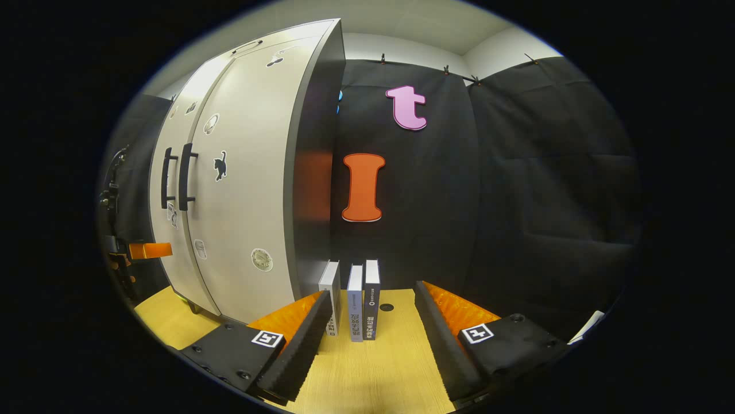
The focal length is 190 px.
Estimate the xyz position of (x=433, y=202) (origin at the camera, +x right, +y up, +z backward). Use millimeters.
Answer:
(286, 47, -761)

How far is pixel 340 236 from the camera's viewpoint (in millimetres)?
768

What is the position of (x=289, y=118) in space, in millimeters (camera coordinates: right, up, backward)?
(-131, 176, -249)

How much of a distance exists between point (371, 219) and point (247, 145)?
58.7cm

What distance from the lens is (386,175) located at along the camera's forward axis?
745 mm

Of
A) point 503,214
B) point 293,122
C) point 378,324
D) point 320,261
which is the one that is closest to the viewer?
point 293,122

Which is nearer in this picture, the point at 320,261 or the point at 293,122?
the point at 293,122

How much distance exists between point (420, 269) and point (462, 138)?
0.737m

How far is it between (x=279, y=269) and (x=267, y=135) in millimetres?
266

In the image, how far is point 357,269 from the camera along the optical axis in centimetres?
53.6

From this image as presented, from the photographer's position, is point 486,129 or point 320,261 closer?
point 320,261

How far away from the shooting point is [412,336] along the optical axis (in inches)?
18.74

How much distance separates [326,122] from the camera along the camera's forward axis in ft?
1.405

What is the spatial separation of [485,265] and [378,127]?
0.874m

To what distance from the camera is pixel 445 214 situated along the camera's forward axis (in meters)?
0.767

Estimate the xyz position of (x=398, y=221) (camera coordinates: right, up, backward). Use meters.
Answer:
(0.133, -0.048, -0.772)

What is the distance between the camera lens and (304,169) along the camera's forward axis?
1.033 ft

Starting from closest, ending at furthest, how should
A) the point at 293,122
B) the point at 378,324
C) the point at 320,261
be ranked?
1. the point at 293,122
2. the point at 320,261
3. the point at 378,324

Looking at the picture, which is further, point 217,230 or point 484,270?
point 484,270

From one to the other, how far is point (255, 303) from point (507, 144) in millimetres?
1093

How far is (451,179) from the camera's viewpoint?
747 mm

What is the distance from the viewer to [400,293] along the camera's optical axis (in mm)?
792

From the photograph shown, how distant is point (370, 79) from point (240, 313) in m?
1.140
